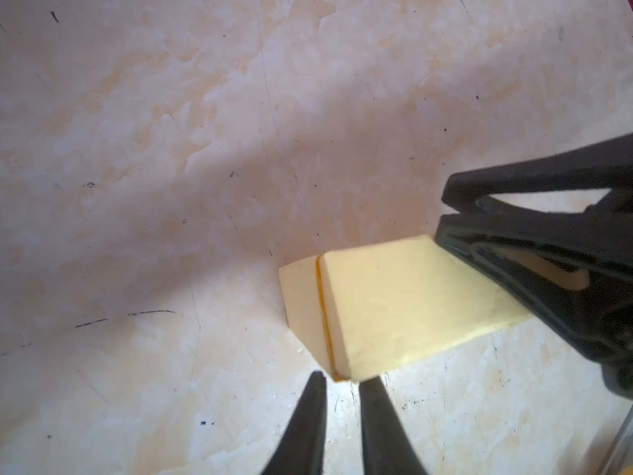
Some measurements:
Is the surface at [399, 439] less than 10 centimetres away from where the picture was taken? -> yes
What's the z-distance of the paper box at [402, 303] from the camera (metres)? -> 0.093 metres from the camera.
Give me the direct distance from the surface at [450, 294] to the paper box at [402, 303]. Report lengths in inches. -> Straight line: 0.9 inches.
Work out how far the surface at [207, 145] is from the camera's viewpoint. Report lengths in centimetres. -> Its depth is about 18.7 centimetres.
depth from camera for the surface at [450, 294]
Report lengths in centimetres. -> Looks like 9.9 centimetres.
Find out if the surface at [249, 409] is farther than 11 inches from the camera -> no
